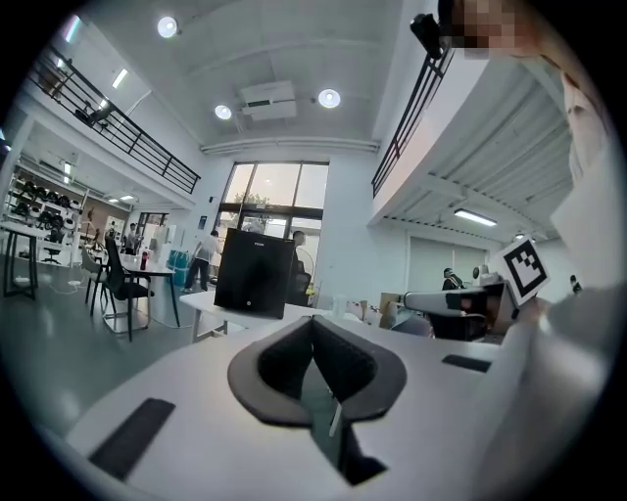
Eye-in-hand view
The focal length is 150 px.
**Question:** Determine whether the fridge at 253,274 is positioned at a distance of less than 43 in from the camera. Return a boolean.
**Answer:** true

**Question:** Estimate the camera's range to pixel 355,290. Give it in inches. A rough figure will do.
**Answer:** Its depth is about 138 in.

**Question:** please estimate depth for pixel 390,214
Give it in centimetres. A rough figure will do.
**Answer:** The camera is 344 cm from pixel 390,214.

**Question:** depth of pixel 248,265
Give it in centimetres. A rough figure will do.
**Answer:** Looks like 81 cm.

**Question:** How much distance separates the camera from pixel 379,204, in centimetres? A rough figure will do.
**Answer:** Approximately 283 cm.

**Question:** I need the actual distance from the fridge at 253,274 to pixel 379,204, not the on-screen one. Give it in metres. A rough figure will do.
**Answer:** About 2.84 m apart.

